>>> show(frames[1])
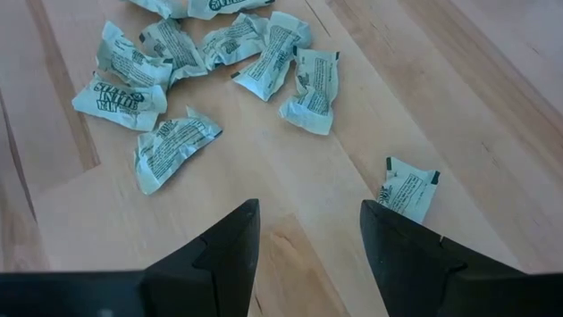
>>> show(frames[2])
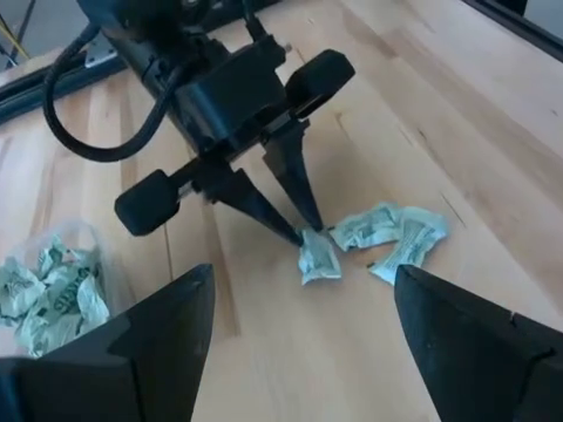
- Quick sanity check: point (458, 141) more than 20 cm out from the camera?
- Yes
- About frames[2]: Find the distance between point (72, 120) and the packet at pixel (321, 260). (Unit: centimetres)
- 38.9 cm
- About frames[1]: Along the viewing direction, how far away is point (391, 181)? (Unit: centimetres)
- 15.5 cm
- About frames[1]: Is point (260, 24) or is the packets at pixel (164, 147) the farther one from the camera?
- Point (260, 24)
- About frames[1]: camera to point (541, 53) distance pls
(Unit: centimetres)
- 18.2 cm
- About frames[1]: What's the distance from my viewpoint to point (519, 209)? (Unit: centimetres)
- 15.4 cm
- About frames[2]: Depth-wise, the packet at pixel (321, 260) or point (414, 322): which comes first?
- Point (414, 322)
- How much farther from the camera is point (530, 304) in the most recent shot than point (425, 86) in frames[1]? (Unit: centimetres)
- 3.8 cm
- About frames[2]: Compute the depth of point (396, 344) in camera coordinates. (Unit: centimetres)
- 22.1 cm
